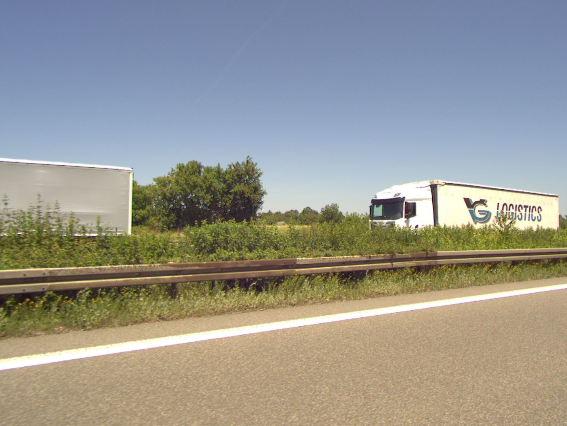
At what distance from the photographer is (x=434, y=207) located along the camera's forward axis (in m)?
22.9

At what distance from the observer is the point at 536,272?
11201 millimetres

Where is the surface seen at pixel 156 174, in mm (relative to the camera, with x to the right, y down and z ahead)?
(-5886, -1699, 18436)

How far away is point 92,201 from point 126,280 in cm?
1264

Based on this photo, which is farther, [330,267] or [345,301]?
[330,267]

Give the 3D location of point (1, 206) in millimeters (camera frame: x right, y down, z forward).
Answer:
(-4457, -99, 6177)

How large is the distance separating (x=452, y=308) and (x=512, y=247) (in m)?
5.80

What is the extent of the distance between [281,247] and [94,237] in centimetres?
367

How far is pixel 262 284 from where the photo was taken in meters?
7.61

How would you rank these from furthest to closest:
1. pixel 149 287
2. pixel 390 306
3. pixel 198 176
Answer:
pixel 198 176
pixel 390 306
pixel 149 287

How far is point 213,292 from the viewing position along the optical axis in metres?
6.75

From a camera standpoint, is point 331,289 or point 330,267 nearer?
point 331,289

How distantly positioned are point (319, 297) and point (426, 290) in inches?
96.6

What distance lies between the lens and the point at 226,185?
158ft

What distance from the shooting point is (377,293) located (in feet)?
25.6

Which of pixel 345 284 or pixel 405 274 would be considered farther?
pixel 405 274

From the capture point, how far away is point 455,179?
2390 centimetres

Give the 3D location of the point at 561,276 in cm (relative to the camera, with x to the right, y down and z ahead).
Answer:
(725, 158, 1079)

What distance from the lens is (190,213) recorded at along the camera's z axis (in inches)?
1959

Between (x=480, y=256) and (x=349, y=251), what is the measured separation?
4507mm

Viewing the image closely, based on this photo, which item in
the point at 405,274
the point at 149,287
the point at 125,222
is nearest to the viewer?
the point at 149,287

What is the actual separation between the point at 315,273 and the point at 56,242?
14.7 ft

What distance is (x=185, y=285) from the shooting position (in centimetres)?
663
